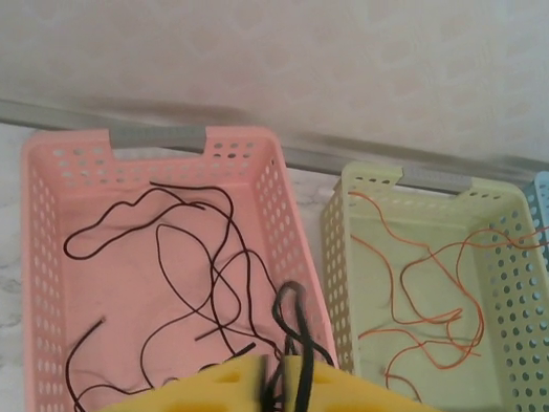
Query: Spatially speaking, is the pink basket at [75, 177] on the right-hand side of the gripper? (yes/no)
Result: No
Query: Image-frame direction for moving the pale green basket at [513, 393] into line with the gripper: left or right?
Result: Left
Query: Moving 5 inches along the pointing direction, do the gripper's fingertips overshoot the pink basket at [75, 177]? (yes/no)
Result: No
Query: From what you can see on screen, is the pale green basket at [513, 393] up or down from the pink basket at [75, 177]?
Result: Down
